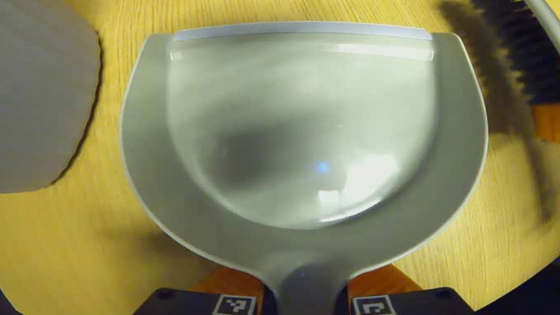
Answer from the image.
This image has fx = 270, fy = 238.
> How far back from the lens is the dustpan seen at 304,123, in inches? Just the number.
5.9
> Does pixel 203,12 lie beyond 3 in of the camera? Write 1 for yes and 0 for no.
1
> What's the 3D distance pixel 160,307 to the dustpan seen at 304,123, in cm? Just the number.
12.5
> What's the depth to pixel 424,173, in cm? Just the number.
13.6
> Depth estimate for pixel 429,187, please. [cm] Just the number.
12.7
